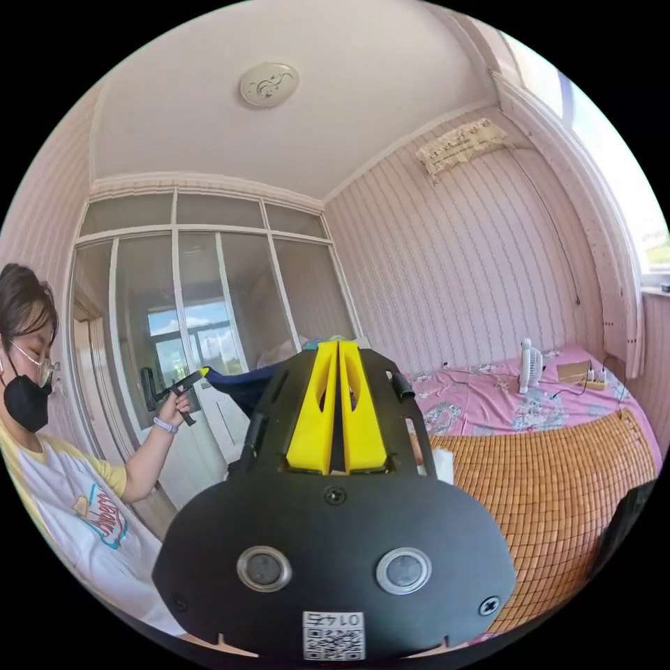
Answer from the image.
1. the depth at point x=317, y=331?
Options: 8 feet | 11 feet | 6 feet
8 feet
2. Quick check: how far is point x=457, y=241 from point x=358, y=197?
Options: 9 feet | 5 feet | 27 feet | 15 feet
5 feet
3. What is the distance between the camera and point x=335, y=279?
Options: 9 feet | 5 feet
9 feet
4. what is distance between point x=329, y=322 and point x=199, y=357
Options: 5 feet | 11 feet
5 feet
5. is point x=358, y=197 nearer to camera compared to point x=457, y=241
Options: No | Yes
No
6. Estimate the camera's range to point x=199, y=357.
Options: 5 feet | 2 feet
5 feet
